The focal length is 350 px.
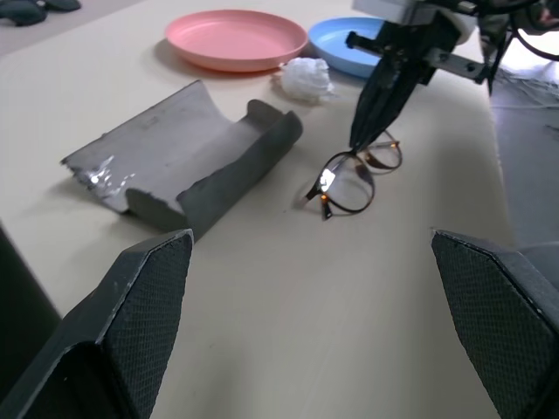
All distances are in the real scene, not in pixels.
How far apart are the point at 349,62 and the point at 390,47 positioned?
0.572ft

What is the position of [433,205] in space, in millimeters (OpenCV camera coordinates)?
(119, -5, 266)

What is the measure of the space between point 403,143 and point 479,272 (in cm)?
27.0

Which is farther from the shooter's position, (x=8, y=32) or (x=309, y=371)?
(x=8, y=32)

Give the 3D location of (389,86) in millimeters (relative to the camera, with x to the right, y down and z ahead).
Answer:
(79, -91, 248)

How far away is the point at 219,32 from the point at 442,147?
0.36 metres

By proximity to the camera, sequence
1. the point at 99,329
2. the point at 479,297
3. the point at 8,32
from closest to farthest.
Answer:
the point at 99,329, the point at 479,297, the point at 8,32

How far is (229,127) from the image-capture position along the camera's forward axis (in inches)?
12.92

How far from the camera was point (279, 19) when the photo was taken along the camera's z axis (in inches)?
19.84

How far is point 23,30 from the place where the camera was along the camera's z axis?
1.592ft

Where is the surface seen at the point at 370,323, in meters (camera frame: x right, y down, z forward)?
(0.051, 0.063, 0.194)

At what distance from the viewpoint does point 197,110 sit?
31.9 cm

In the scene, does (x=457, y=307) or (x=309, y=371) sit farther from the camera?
(x=309, y=371)

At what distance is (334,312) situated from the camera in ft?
0.65

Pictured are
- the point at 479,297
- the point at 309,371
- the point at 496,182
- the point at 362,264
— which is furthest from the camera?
the point at 496,182

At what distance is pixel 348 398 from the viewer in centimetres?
16.5

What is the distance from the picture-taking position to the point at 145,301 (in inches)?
2.75

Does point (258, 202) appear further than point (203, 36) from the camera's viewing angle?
No

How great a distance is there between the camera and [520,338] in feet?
0.21

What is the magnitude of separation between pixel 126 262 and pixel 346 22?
1.818 ft

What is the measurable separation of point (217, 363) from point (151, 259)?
0.12 metres

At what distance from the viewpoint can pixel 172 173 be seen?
0.28 meters

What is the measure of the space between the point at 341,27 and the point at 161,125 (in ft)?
1.19
